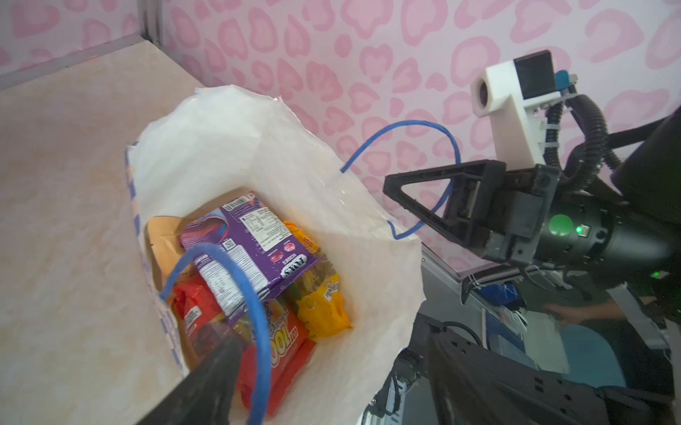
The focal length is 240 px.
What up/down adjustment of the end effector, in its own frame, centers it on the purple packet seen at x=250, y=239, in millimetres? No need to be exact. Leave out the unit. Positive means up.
-84
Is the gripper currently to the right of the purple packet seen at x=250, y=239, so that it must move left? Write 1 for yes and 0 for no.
1
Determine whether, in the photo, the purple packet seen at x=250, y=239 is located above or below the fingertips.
above
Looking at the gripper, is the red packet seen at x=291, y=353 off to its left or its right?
left
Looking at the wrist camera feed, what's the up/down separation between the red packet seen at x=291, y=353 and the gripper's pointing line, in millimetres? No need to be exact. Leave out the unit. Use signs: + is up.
-219
